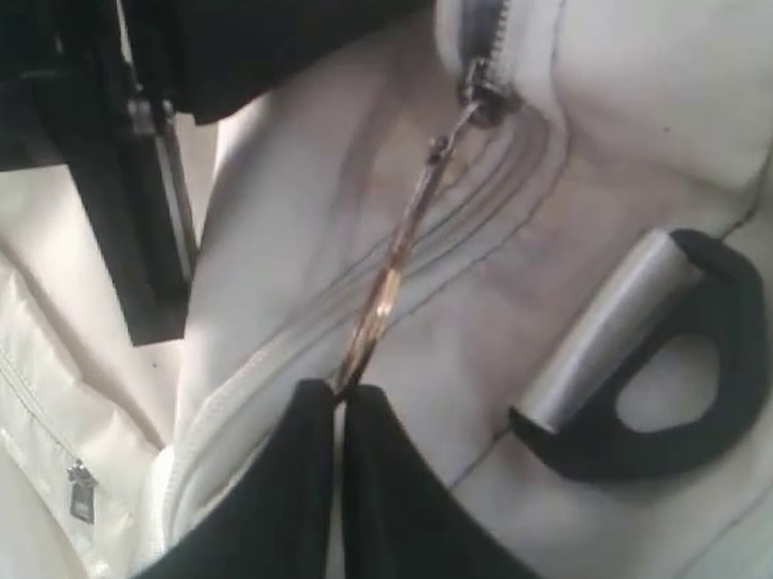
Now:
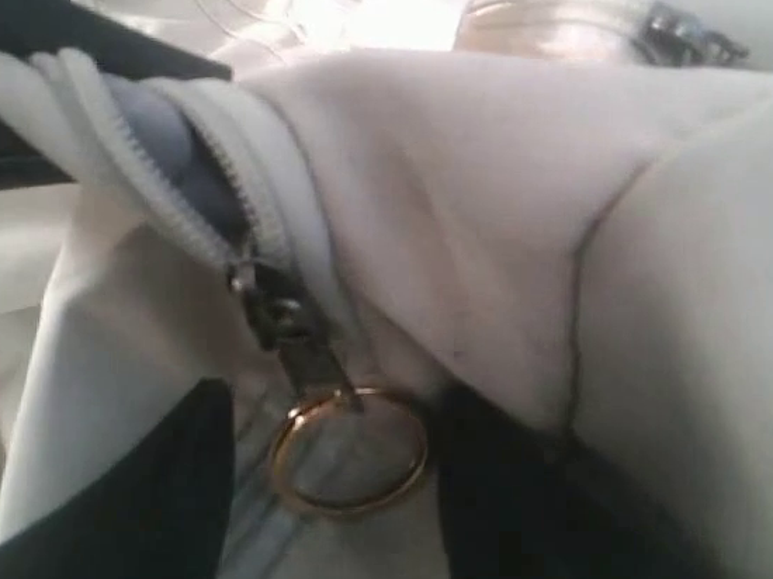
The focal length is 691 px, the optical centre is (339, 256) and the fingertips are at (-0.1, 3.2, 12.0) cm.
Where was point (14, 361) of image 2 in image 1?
[26, 201]
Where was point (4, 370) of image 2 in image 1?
[18, 210]
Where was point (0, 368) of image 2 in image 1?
[14, 209]
